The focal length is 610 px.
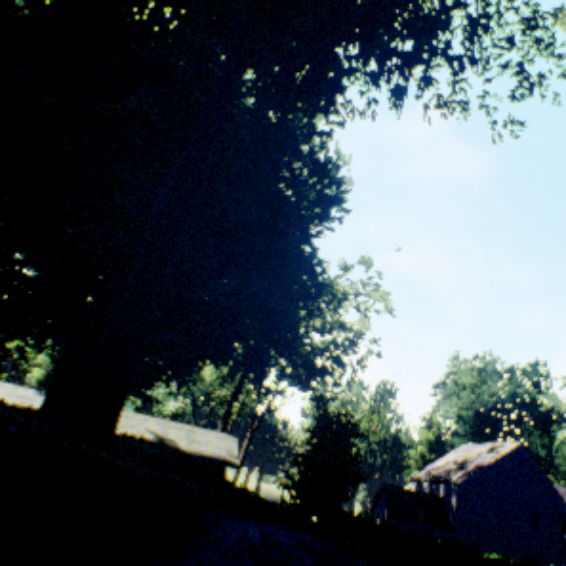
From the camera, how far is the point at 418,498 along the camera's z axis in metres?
50.4

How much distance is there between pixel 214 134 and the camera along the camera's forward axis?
12.6 metres

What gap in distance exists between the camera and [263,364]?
38638mm

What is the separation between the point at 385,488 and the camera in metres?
50.4

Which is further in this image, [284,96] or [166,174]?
[166,174]

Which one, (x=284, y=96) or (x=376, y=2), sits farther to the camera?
(x=284, y=96)

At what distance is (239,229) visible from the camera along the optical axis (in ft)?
106

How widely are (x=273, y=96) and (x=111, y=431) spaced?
17258 millimetres

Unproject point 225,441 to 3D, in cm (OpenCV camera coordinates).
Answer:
(-400, 1163, 4726)

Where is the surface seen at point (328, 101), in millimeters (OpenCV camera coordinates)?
(1824, -7206, 23939)

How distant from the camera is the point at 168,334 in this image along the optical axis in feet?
138

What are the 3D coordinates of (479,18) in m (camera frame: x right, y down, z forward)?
(4.77, -6.51, 14.09)

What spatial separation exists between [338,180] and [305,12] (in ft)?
49.6

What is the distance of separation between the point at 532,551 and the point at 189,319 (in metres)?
34.1

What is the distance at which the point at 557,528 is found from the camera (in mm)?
49907

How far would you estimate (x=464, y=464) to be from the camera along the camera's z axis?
53.6 metres

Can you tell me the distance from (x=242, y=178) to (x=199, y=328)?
18444 mm

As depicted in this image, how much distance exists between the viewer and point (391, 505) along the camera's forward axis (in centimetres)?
4865

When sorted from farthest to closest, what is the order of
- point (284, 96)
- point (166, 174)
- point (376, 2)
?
point (166, 174)
point (284, 96)
point (376, 2)

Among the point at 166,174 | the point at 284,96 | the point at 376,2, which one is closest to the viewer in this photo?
the point at 376,2

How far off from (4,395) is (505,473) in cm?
3844

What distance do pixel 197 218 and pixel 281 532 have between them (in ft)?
79.8
